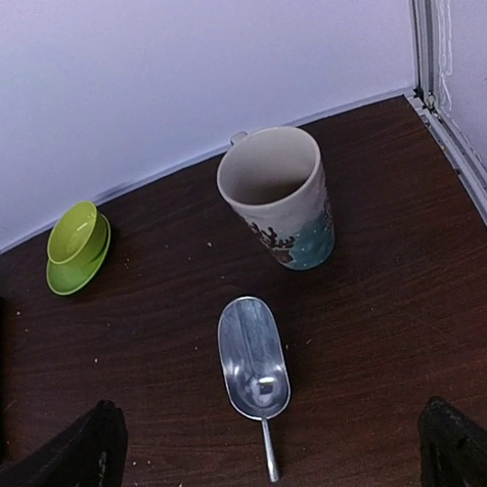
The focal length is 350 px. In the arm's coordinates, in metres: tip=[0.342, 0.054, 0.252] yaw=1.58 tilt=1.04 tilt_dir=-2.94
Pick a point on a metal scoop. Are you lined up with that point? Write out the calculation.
Metal scoop: pixel (250, 339)
Spot straight below the gripper: (354, 433)
Error right in the picture ≈ -0.083 m
Error up in the picture ≈ 0.093 m
Picture right, in the arm's axes = (cos(yaw), sin(yaw)) = (cos(1.58), sin(1.58)) = (-0.009, 1.000)
Picture up, in the arm's axes = (-sin(yaw), cos(yaw)) = (-1.000, -0.009)
Move = error right × picture right + error up × picture up = -0.083 × (-0.009, 1.000) + 0.093 × (-1.000, -0.009) = (-0.092, -0.084) m
Target = tip + move = (0.342, 0.054) + (-0.092, -0.084) = (0.250, -0.030) m
Length of the move = √((-0.092)² + (-0.084)²) = 0.125 m
Lined up (within 0.02 m)? 0.125 ≥ 0.02, so no
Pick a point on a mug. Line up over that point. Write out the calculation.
Mug: pixel (270, 175)
Spot straight below the gripper: (354, 433)
Error right in the picture ≈ -0.040 m
Error up in the picture ≈ 0.231 m
Picture right, in the arm's axes = (cos(yaw), sin(yaw)) = (cos(1.58), sin(1.58)) = (-0.009, 1.000)
Picture up, in the arm's axes = (-sin(yaw), cos(yaw)) = (-1.000, -0.009)
Move = error right × picture right + error up × picture up = -0.040 × (-0.009, 1.000) + 0.231 × (-1.000, -0.009) = (-0.231, -0.042) m
Target = tip + move = (0.342, 0.054) + (-0.231, -0.042) = (0.111, 0.012) m
Length of the move = √((-0.231)² + (-0.042)²) = 0.235 m
Lined up already (within 0.02 m)? 0.235 ≥ 0.02, so no
